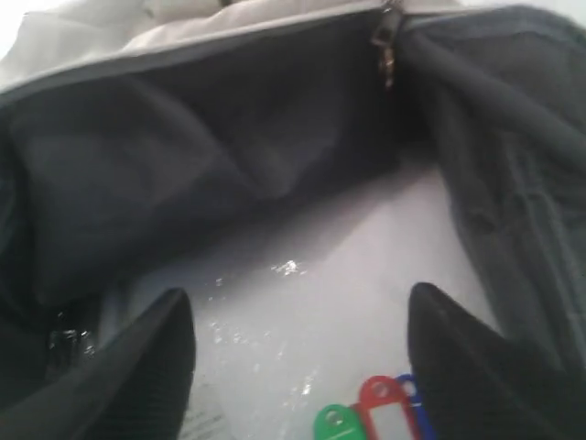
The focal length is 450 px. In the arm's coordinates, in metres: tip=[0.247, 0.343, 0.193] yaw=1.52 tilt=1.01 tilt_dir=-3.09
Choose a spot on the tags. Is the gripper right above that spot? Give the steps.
Tags: pixel (371, 417)
Spot straight below the gripper: (330, 422)
Offset right in the image: about 0.019 m
Offset up in the image: about 0.002 m
Image right, in the arm's axes = (cos(yaw), sin(yaw)) = (cos(1.52), sin(1.52)) = (0.051, 0.999)
Image up, in the arm's axes = (-sin(yaw), cos(yaw)) = (-0.999, 0.051)
Move = offset right * image right + offset up * image up = 0.019 * (0.051, 0.999) + 0.002 * (-0.999, 0.051) = (-0.001, 0.019) m
Target = tip + move = (0.247, 0.343) + (-0.001, 0.019) = (0.246, 0.362) m
Distance to move = sqrt((-0.001)^2 + 0.019^2) = 0.019 m
Lined up (within 0.02 m)? 0.019 < 0.02, so yes
